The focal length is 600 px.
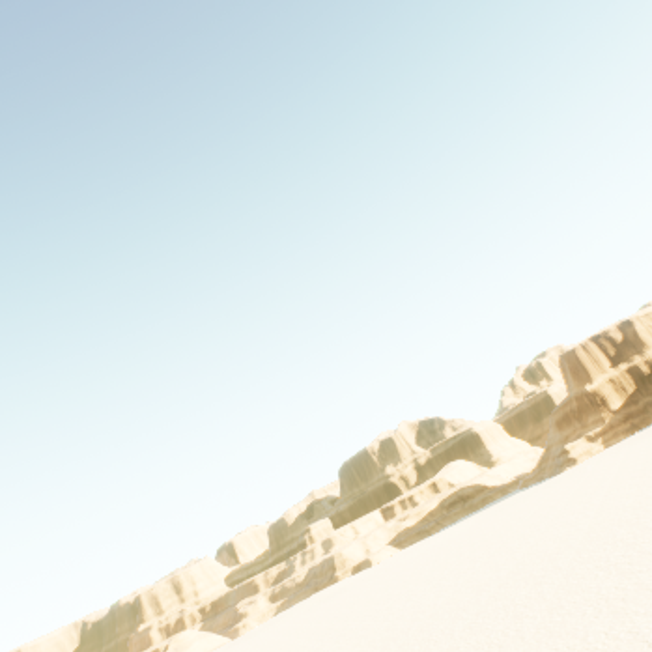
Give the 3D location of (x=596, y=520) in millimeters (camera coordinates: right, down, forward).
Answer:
(13719, 10077, 29221)

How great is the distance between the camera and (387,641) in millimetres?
25437

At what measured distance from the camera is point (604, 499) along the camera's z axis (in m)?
35.2

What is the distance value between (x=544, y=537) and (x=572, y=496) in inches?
626

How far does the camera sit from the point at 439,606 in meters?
27.7

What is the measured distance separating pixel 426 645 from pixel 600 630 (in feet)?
30.3

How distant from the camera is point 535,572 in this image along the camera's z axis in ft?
79.0

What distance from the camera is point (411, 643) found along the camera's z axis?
22.5 m

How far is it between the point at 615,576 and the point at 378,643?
13.0m

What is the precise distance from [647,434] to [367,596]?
3881cm

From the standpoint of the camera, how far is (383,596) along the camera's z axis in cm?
4428

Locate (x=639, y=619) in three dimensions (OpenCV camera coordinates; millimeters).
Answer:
(7204, 6813, 12902)

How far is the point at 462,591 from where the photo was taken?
2863cm

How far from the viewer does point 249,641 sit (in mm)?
72861

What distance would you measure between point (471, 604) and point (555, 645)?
1106cm

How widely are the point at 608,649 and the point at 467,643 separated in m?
7.20

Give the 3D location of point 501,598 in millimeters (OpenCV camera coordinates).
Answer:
(6953, 10949, 22344)

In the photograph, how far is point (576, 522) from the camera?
32044mm
